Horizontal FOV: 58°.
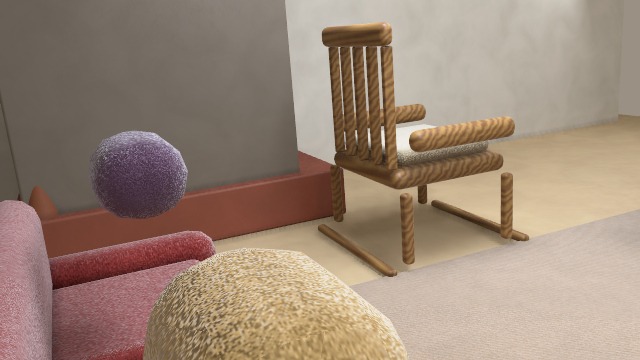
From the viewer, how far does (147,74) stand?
142.83 inches

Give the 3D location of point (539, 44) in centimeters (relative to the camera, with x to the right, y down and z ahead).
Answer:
(238.2, -147.0, 631.6)

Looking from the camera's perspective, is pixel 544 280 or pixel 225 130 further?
pixel 225 130

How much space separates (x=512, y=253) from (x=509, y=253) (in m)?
0.016

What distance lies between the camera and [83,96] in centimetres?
350.3

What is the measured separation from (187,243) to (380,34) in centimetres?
145.7

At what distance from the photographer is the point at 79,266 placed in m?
2.080

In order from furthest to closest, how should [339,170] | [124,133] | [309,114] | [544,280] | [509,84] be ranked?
[509,84]
[309,114]
[339,170]
[544,280]
[124,133]

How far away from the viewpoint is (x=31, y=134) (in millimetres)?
3429

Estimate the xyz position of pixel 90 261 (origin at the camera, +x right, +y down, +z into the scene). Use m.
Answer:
(-0.828, 0.294, 2.100)

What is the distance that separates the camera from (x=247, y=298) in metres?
0.563

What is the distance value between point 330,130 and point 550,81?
273.2cm

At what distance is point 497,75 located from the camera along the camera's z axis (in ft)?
20.236

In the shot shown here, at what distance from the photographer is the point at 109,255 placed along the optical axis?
2129 mm

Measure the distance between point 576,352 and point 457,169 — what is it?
1.235 metres

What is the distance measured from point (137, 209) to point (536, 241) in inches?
103.40

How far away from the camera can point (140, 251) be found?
2.165m

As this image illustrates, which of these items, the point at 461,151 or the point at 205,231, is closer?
the point at 461,151

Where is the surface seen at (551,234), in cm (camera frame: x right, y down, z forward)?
(141.0, 33.2, 354.5)

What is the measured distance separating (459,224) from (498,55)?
9.527 ft

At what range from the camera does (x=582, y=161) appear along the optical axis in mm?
5273

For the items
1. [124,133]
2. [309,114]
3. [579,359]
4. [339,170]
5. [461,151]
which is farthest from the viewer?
[309,114]

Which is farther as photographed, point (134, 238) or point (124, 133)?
point (134, 238)
